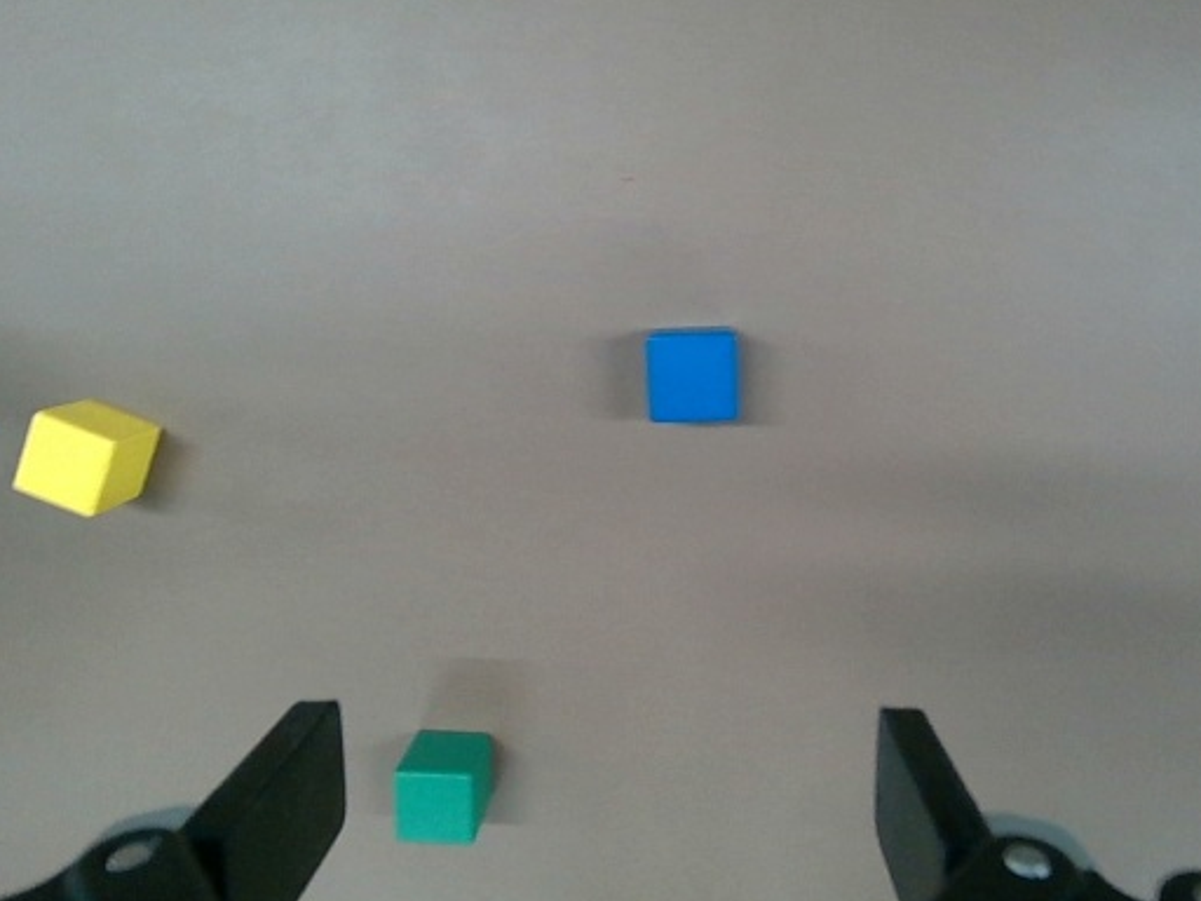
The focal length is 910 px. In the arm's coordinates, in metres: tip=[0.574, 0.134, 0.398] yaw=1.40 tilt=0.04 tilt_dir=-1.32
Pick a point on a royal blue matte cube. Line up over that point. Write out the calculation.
Royal blue matte cube: at (690, 362)
Where the gripper would land: (677, 423)
Gap right in the picture ≈ 0.008 m
Gap up in the picture ≈ 0.035 m
Picture right, in the arm's axes = (cos(yaw), sin(yaw)) = (cos(1.40), sin(1.40)) = (0.170, 0.985)
Picture up, in the arm's axes = (-sin(yaw), cos(yaw)) = (-0.985, 0.170)
Move = gap right * picture right + gap up * picture up = 0.008 * (0.170, 0.985) + 0.035 * (-0.985, 0.170) = (-0.033, 0.014) m
New position = tip + move = (0.574, 0.134) + (-0.033, 0.014) = (0.541, 0.148) m
Distance to move = sqrt((-0.033)^2 + 0.014^2) = 0.036 m
Lined up already (within 0.02 m)? 0.036 >= 0.02, so no
